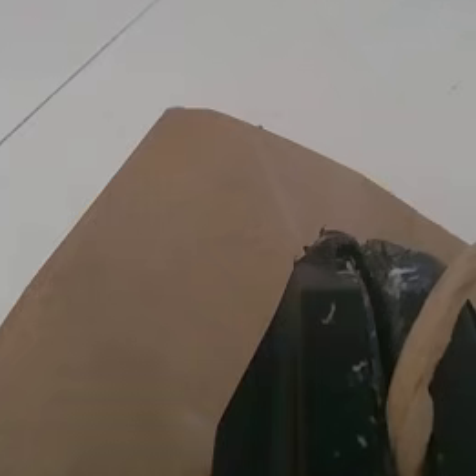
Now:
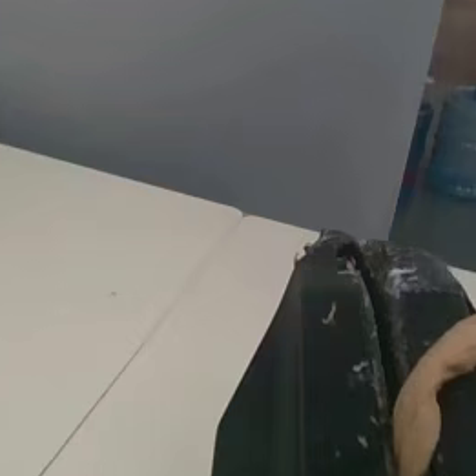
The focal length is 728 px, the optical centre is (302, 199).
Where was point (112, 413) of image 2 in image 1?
[118, 56]
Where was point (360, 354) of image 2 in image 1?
on the gripper
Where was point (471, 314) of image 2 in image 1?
on the gripper
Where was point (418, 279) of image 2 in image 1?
on the gripper
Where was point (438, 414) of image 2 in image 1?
on the gripper
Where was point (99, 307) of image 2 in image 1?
out of view
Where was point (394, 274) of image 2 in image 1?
on the gripper
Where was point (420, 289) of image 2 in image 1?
on the gripper
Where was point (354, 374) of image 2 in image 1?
on the gripper
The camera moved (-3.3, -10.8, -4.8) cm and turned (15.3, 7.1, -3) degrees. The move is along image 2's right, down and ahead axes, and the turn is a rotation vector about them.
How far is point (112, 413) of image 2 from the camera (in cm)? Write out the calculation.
In image 1: (118, 56)
Lens distortion: small
Without the rotation = (118, 56) rotated by (-15.3, -7.1, 3) degrees = (25, 239)
Disparity in y = 239 − 413 = -174 px
Pixels from centre = 239 − 199 = 40 px
Depth = (focal length × move down − pixels from centre × move ahead) ÷ disparity = (728 × (-10.8) − 40 × (-4.8)) ÷ (-174) = (-7862.4 − (-192)) ÷ (-174) = -7670.4 ÷ (-174) = 44.1 cm
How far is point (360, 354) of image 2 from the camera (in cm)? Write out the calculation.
In image 1: it moves with the camera, so can't triangulate
Estimated depth ≈ 6.8 cm
